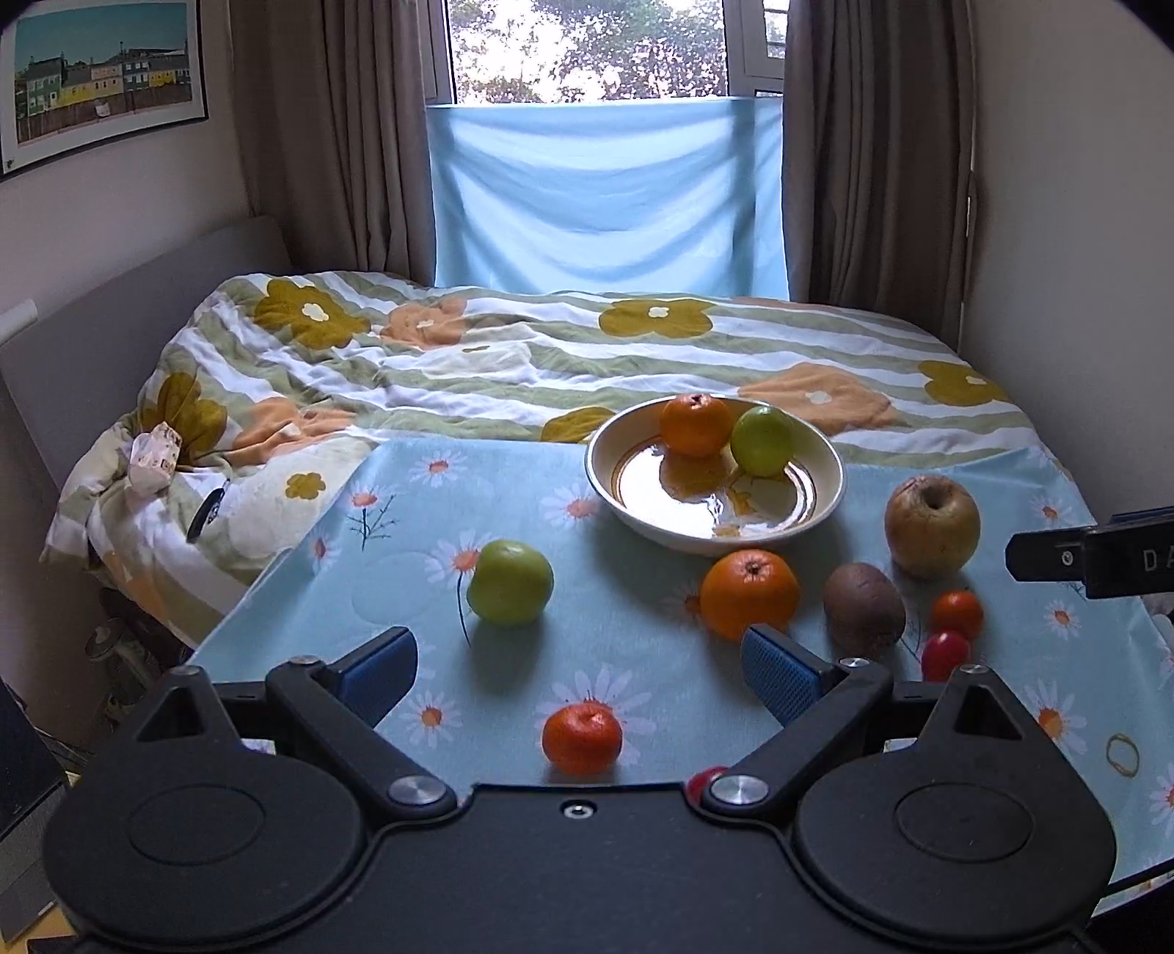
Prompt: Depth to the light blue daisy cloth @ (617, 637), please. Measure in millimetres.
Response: 321 millimetres

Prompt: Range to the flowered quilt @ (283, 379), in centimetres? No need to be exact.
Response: 106 centimetres

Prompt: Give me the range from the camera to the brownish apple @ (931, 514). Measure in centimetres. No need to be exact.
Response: 30 centimetres

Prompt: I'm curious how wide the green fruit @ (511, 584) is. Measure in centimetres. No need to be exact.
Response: 5 centimetres

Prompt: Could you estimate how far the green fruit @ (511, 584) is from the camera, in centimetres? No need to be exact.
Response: 31 centimetres

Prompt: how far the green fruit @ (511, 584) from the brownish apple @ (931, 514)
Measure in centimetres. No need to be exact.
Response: 27 centimetres

